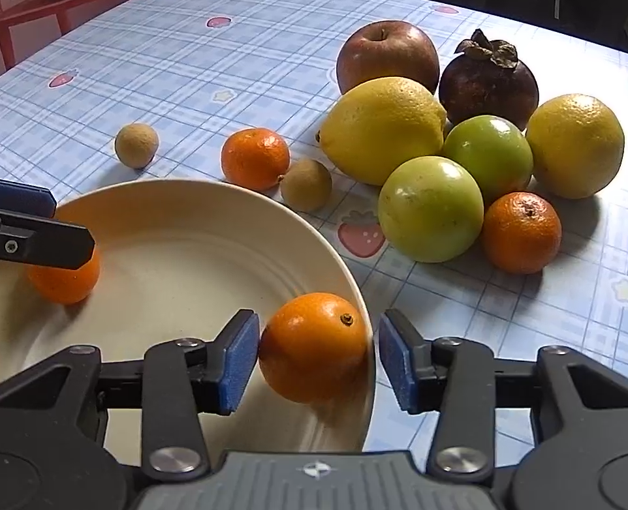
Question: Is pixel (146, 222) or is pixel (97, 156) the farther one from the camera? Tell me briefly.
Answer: From the camera's viewpoint, the farther of pixel (146, 222) and pixel (97, 156) is pixel (97, 156).

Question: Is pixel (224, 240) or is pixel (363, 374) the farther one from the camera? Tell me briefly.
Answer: From the camera's viewpoint, the farther of pixel (224, 240) and pixel (363, 374) is pixel (224, 240).

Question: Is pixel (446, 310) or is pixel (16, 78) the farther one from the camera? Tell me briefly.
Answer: From the camera's viewpoint, the farther of pixel (446, 310) and pixel (16, 78) is pixel (16, 78).

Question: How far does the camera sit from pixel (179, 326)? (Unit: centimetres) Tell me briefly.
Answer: Pixel (179, 326) is at a depth of 20.5 cm.

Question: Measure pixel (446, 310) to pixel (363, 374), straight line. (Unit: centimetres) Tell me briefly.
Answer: The real-world distance between pixel (446, 310) and pixel (363, 374) is approximately 7.9 cm.

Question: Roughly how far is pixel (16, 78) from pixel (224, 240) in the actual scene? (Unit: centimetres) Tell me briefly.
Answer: The actual distance between pixel (16, 78) and pixel (224, 240) is close to 35.0 cm.

